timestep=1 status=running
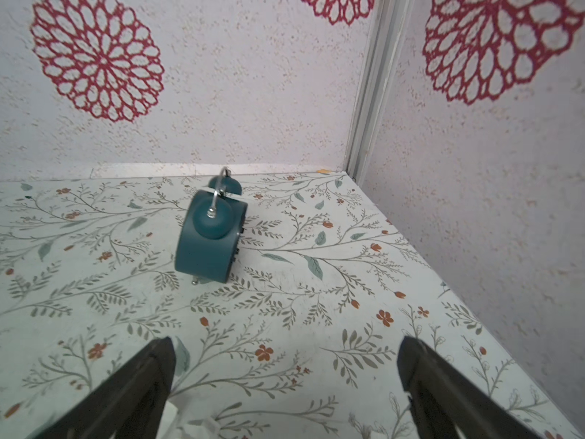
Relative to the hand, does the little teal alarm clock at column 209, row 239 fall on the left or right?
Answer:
Left
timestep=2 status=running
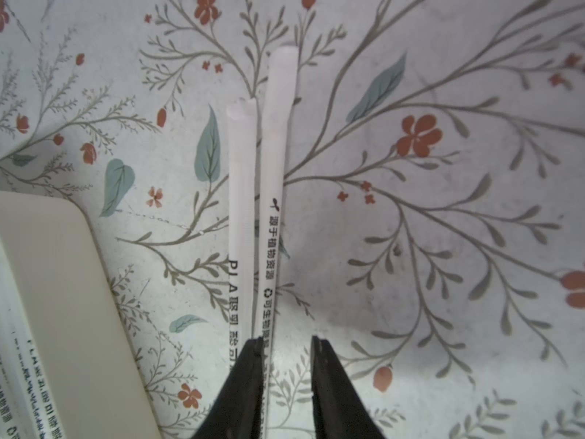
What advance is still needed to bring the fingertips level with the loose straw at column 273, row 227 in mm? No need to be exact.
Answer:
About 35 millimeters
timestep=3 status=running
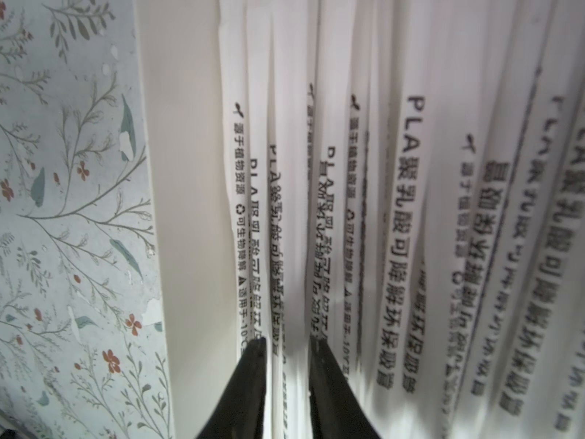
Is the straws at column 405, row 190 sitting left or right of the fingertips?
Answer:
Right
